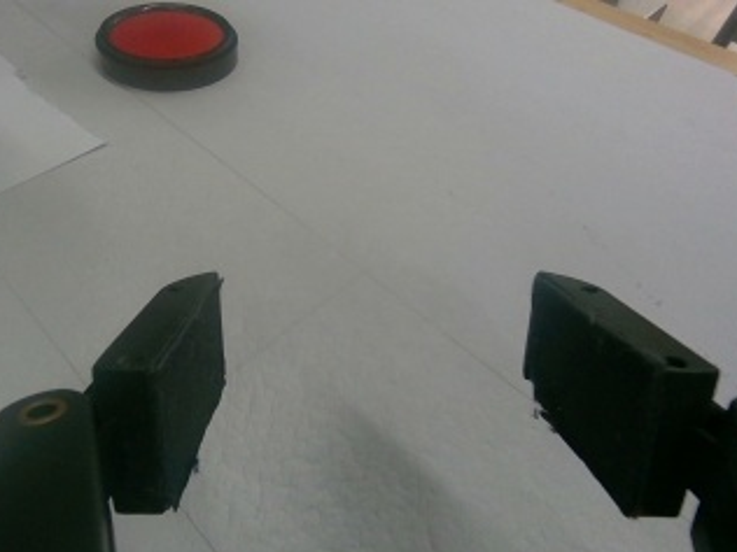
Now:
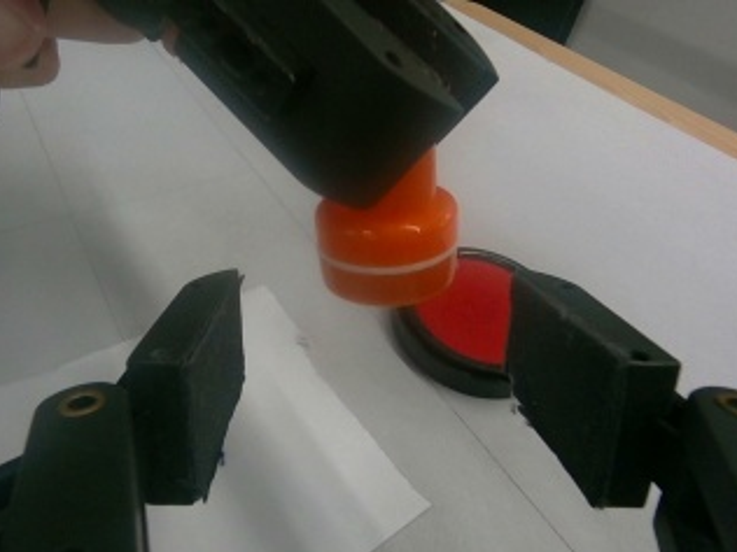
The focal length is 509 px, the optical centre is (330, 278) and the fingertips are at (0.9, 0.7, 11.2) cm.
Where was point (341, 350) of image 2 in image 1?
[52, 75]
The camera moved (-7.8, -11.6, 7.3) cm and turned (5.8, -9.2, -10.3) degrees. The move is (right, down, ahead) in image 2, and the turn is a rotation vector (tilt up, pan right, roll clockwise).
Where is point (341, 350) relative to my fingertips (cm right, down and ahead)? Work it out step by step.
Match in image 1: (52, 75)
Lens distortion: small
With the camera's turn undone = (52, 75) rotated by (-5.8, 9.2, 10.3) degrees = (189, 109)
Parallax in y = 109 - 350 = -241 px
Pixels from centre = 109 - 278 = -169 px
Depth = (focal length * move down - pixels from centre * move ahead) / parallax = (509 * (-11.6) - (-169) * 7.3) / (-241) = (-5904.4 - (-1233.7)) / (-241) = -4670.7 / (-241) = 19.4 cm
Right of the camera = (x - centre x) * depth / focal length = (341 - 330) * 19.4 / 509 = 0.4 cm
Down from the camera = (y - centre y) * depth / focal length = (350 - 278) * 19.4 / 509 = 2.7 cm
Offset = (right, down, depth) - fingertips = (0.4, 2.7, 19.4) - (0.9, 0.7, 11.2) = (-0.5, 2.0, 8.2) cm
Is that point where the fingertips would close? no
